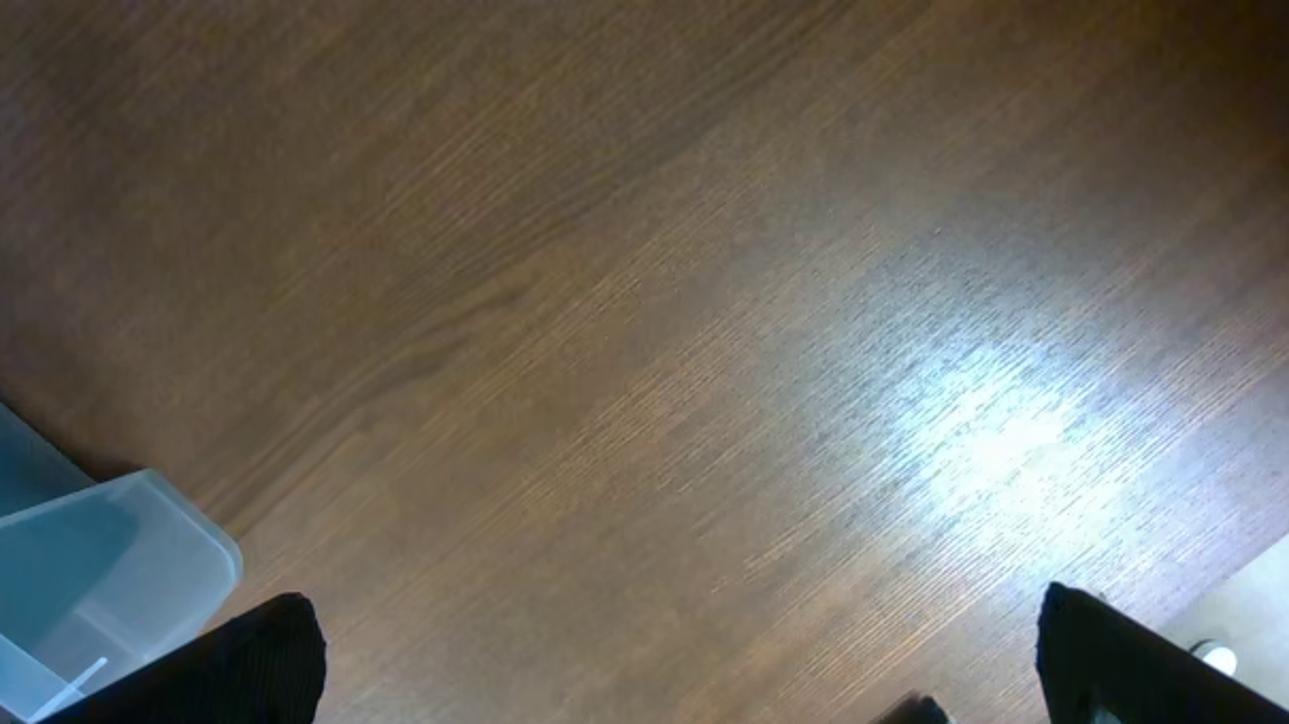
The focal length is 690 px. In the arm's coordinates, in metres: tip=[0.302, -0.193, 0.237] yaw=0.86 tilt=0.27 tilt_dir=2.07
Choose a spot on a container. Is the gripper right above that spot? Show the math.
Container: at (107, 565)
Spot straight below the gripper: (607, 361)
Gap right in the picture ~ -0.231 m
Gap up in the picture ~ -0.089 m
Picture right, in the arm's axes = (cos(yaw), sin(yaw)) = (cos(0.86), sin(0.86)) = (0.652, 0.758)
Picture up, in the arm's axes = (-sin(yaw), cos(yaw)) = (-0.758, 0.652)
Move = gap right * picture right + gap up * picture up = -0.231 * (0.652, 0.758) + (-0.089) * (-0.758, 0.652) = (-0.083, -0.233) m
Target = tip + move = (0.302, -0.193) + (-0.083, -0.233) = (0.219, -0.426) m
Length of the move = sqrt((-0.083)**2 + (-0.233)**2) = 0.247 m
Lined up (within 0.02 m)? 0.247 >= 0.02, so no
